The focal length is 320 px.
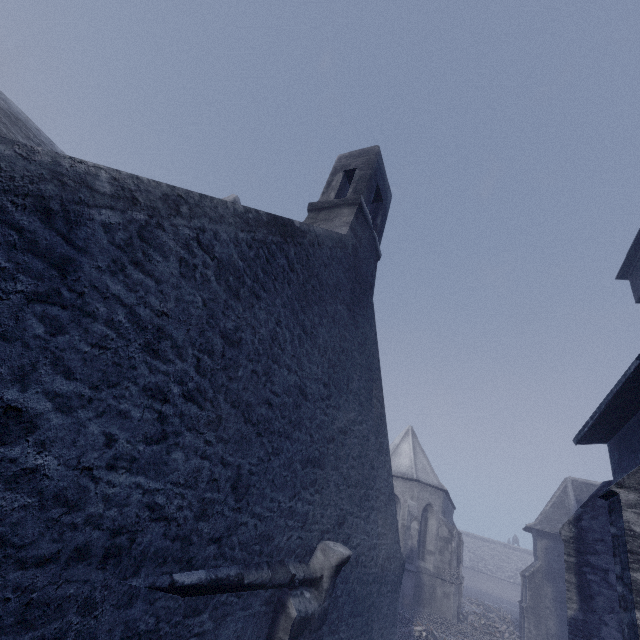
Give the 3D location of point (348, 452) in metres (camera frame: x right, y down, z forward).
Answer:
(0.56, 2.61, 6.30)

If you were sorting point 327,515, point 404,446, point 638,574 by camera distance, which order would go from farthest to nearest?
point 404,446, point 327,515, point 638,574

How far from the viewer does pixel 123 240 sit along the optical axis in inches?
88.0

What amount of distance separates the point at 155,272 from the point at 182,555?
2.48 meters

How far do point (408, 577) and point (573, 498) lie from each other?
1521 cm

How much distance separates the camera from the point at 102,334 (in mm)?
2129

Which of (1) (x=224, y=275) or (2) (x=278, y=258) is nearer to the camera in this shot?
(1) (x=224, y=275)

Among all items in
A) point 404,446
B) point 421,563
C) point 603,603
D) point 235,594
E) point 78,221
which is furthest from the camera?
point 404,446

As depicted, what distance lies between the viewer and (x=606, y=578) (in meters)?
7.00

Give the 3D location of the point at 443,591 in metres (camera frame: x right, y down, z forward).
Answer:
(7.94, 17.45, 20.56)

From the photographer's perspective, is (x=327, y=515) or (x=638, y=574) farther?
(x=327, y=515)

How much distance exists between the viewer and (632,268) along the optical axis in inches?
507

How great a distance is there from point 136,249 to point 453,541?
88.5ft

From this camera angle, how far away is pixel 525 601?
2262cm

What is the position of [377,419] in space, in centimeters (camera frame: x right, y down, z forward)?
(139, 240, 771)

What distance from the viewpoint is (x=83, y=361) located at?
2.03m

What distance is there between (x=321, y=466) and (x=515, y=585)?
3074 inches

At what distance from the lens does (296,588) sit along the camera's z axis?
4.55 metres

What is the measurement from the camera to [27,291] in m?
1.76

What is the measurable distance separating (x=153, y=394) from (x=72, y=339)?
73 centimetres

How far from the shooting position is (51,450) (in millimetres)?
1891

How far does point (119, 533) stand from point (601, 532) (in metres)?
10.0
